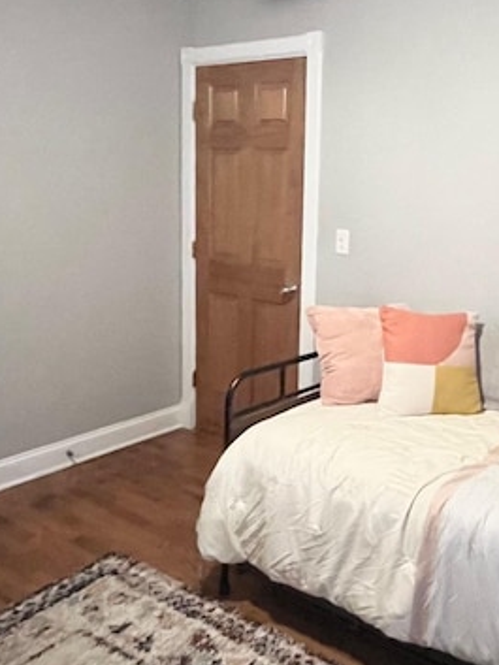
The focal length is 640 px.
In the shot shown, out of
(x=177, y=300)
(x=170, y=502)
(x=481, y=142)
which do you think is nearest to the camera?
(x=481, y=142)

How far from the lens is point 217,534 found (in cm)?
231

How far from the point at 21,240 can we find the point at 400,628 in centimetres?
241

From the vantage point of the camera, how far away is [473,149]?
266 cm

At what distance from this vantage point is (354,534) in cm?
196

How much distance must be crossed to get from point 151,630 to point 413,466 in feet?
3.34

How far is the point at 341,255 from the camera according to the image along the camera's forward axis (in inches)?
127

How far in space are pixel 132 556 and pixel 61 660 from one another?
0.59 m

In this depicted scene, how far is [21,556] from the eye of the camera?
2.79 m

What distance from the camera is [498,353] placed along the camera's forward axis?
260 cm

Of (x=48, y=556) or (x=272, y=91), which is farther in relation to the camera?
(x=272, y=91)

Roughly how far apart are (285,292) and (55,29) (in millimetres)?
1668

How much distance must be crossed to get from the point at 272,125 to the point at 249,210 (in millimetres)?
474

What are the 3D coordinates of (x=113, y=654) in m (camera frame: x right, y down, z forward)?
(-0.39, 0.98, 2.17)

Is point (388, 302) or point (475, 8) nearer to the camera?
point (475, 8)

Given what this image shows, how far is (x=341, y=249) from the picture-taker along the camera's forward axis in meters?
3.21

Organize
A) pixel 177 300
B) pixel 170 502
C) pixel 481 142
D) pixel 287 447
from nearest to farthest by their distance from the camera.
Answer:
1. pixel 287 447
2. pixel 481 142
3. pixel 170 502
4. pixel 177 300

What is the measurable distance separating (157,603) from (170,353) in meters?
1.84

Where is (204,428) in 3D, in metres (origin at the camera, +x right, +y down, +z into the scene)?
(-0.22, 0.57, 4.05)

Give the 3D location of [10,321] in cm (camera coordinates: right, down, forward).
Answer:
(-108, -7, 331)

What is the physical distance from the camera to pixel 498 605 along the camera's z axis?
5.49 ft

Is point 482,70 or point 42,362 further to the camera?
point 42,362

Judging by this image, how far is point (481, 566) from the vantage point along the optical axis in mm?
1704
